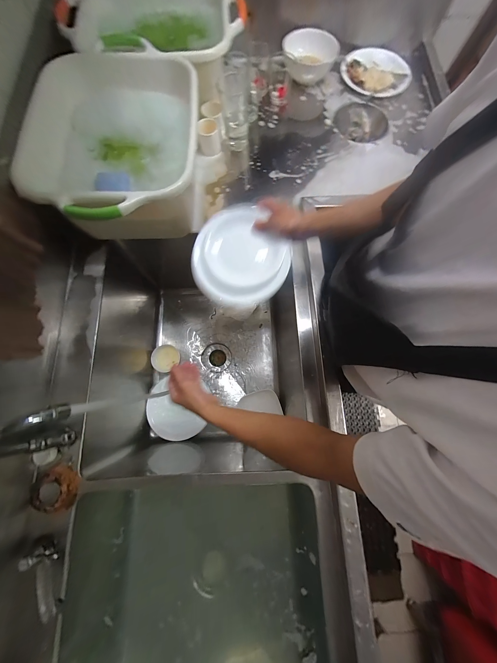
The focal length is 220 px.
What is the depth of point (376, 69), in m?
0.73
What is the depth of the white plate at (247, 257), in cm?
52.8
